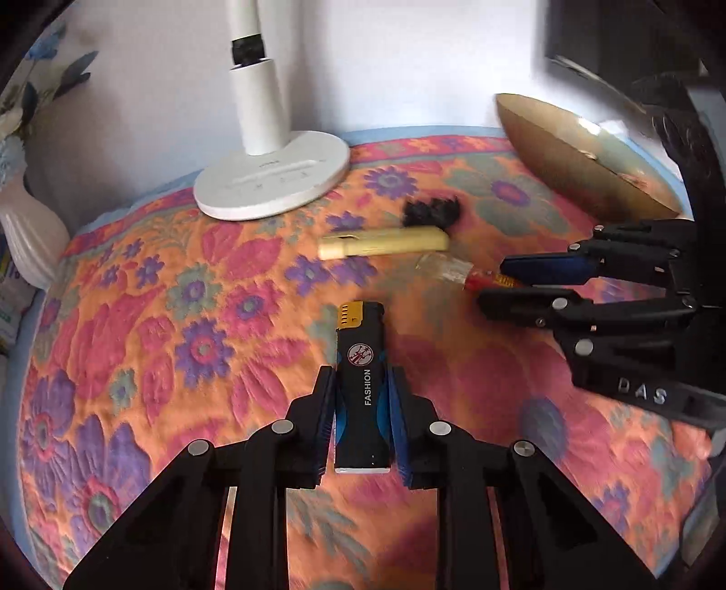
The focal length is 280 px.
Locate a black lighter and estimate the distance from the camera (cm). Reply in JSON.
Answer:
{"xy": [361, 371], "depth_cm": 11.7}

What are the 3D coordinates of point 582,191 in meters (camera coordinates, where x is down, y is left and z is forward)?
(-0.098, -0.195, 0.171)

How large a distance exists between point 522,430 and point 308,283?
5.60 inches

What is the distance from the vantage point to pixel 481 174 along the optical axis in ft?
0.784

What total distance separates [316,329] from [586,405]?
15.9cm

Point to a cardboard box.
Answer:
[586, 159]

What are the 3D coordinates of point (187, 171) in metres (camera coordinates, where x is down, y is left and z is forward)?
(-0.179, 0.234, 0.296)

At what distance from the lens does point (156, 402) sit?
11.8 cm

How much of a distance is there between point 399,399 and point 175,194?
0.297 m

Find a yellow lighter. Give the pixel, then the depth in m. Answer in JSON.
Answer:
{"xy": [383, 243], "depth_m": 0.168}

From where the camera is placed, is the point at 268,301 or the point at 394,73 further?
the point at 394,73

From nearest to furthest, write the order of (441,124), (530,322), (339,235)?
1. (530,322)
2. (339,235)
3. (441,124)

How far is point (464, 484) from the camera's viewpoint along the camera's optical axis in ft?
0.176

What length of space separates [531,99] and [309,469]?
0.461 metres

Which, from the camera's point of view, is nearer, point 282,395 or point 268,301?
point 282,395

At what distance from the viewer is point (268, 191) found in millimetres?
203

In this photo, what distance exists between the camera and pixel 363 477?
0.102m

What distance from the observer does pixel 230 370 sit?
132 mm

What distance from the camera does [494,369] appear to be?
0.420 feet

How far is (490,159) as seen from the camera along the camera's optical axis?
260 mm
